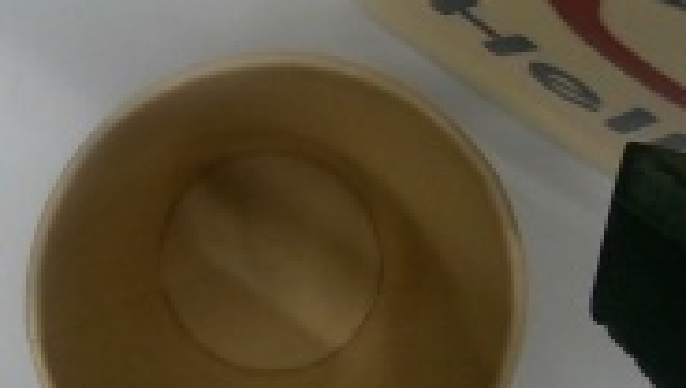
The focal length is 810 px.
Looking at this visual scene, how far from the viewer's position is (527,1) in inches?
5.26

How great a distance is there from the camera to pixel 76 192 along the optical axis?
124 mm

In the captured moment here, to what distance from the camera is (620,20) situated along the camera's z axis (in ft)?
0.397

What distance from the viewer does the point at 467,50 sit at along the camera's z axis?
0.583 feet

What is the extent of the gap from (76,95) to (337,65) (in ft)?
0.331

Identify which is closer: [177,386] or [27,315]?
[27,315]

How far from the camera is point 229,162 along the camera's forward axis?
20.1 centimetres

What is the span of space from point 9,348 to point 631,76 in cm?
15.4

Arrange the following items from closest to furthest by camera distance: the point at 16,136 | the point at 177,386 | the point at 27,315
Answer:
1. the point at 27,315
2. the point at 177,386
3. the point at 16,136

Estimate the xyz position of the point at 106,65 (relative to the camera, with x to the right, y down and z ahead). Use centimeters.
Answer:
(-6.1, -3.3, 20.1)

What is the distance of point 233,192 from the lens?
0.202 metres

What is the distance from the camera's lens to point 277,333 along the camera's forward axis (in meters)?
0.202

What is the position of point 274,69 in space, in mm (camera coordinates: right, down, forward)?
(-11, -20, 126)

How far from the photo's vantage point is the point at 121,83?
0.201 meters

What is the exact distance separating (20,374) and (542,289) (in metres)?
0.131

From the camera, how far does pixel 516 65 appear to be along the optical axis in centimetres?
16.9

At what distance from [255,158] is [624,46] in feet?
0.320

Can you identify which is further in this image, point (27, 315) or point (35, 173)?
point (35, 173)

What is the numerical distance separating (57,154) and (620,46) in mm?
134

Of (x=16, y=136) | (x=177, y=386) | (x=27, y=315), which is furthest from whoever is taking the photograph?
(x=16, y=136)

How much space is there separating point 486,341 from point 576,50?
50 mm

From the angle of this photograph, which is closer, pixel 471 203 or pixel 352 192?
pixel 471 203

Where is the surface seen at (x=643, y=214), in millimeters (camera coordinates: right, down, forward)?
(31, 2, 94)
